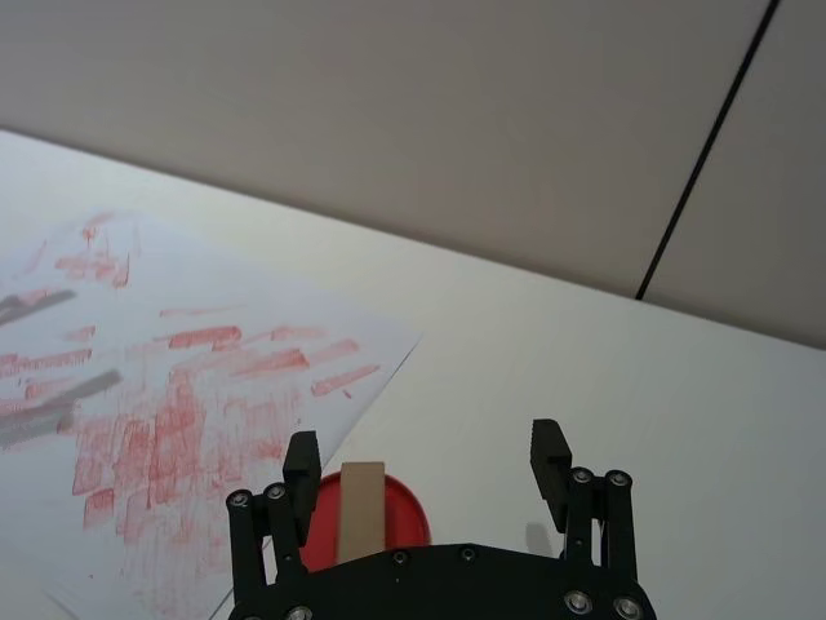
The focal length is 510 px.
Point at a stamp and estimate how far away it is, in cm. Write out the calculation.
Location: (363, 508)
Endpoints: (340, 512), (383, 512)
Size in pixels = 383 − 340 = 43 px
Physical size ≈ 1.9 cm
Distance = focal length × physical size ÷ size in pixels = 510 × 1.9 ÷ 43 = 22.5 cm
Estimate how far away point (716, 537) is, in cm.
24.2
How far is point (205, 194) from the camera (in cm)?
43.8
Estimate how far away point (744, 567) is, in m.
0.23
